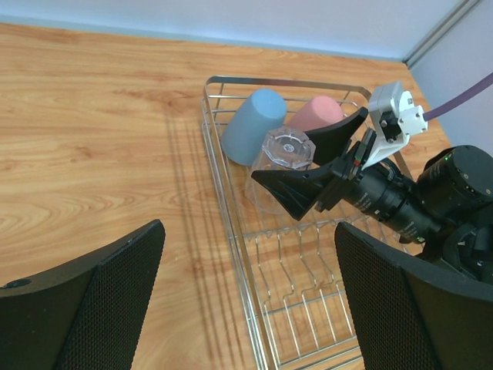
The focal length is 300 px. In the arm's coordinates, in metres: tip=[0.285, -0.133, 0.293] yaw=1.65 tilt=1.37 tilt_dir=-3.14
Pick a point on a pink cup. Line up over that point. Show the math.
Pink cup: pixel (322, 112)
Where the gripper would land: (178, 302)
Offset right in the image ≈ 0.158 m
Offset up in the image ≈ 0.247 m
Image right, in the arm's axes = (cos(yaw), sin(yaw)) = (cos(1.65), sin(1.65)) = (-0.079, 0.997)
Image up, in the arm's axes = (-sin(yaw), cos(yaw)) = (-0.997, -0.079)
Move = offset right × image right + offset up × image up = 0.158 × (-0.079, 0.997) + 0.247 × (-0.997, -0.079) = (-0.259, 0.138) m
Target = tip + move = (0.285, -0.133) + (-0.259, 0.138) = (0.026, 0.005) m
Length of the move = √((-0.259)² + 0.138²) = 0.293 m
Lined up already (within 0.02 m)? 0.293 ≥ 0.02, so no
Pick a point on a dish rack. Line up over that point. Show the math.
Dish rack: pixel (283, 256)
Where the gripper would land: (178, 302)
Offset right in the image ≈ 0.149 m
Offset up in the image ≈ 0.073 m
Image right, in the arm's axes = (cos(yaw), sin(yaw)) = (cos(1.65), sin(1.65)) = (-0.079, 0.997)
Image up, in the arm's axes = (-sin(yaw), cos(yaw)) = (-0.997, -0.079)
Move = offset right × image right + offset up × image up = 0.149 × (-0.079, 0.997) + 0.073 × (-0.997, -0.079) = (-0.085, 0.143) m
Target = tip + move = (0.285, -0.133) + (-0.085, 0.143) = (0.200, 0.010) m
Length of the move = √((-0.085)² + 0.143²) = 0.166 m
Lined up already (within 0.02 m)? 0.166 ≥ 0.02, so no
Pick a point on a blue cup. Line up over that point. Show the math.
Blue cup: pixel (260, 115)
Where the gripper would land: (178, 302)
Offset right in the image ≈ 0.063 m
Offset up in the image ≈ 0.216 m
Image right, in the arm's axes = (cos(yaw), sin(yaw)) = (cos(1.65), sin(1.65)) = (-0.079, 0.997)
Image up, in the arm's axes = (-sin(yaw), cos(yaw)) = (-0.997, -0.079)
Move = offset right × image right + offset up × image up = 0.063 × (-0.079, 0.997) + 0.216 × (-0.997, -0.079) = (-0.220, 0.046) m
Target = tip + move = (0.285, -0.133) + (-0.220, 0.046) = (0.065, -0.087) m
Length of the move = √((-0.220)² + 0.046²) = 0.225 m
Lined up already (within 0.02 m)? 0.225 ≥ 0.02, so no
